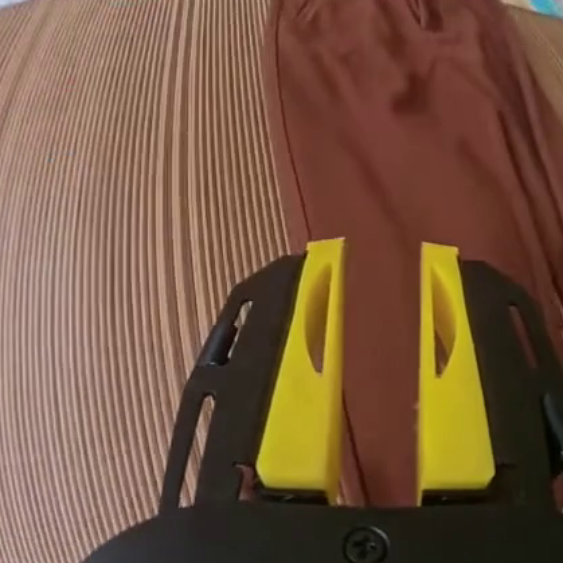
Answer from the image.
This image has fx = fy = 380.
**Question:** Distance of point (394, 57) from the lens (millimeters)?
**Answer:** 582

**Question:** Can you tell how far point (116, 28) is from the camera (millimeters)?
**Answer:** 593

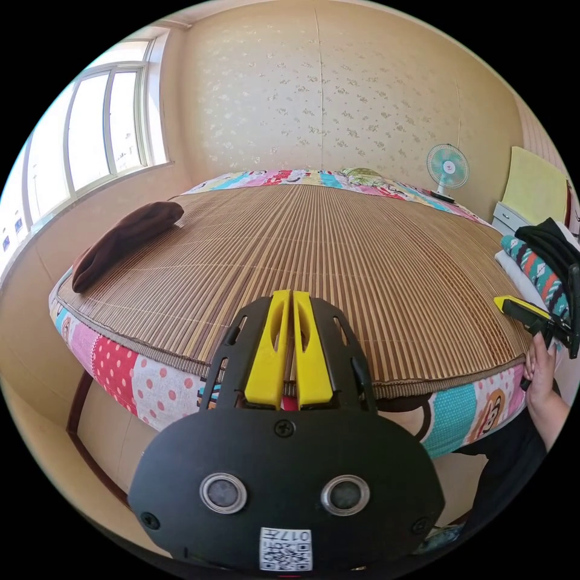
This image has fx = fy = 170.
**Question:** Distance of point (312, 218) from the lens (millimeters)?
**Answer:** 494

**Question:** Can you tell how far point (431, 252) is from the camera (millimeters)?
**Answer:** 374

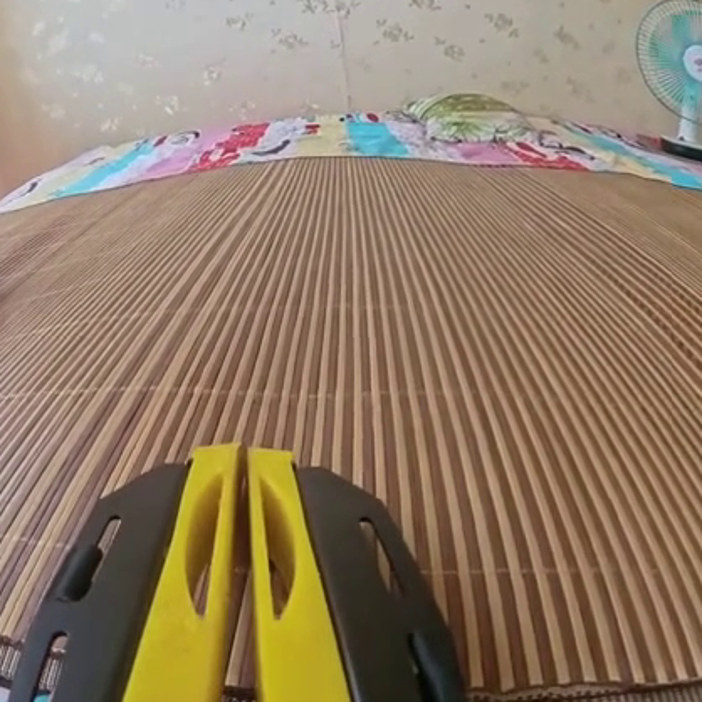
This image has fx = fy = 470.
**Question:** Distance of point (272, 91) from the lens (millimeters)?
**Answer:** 1802

**Question:** Can you tell how far point (229, 118) is from the camera (millimeters)?
**Answer:** 1854

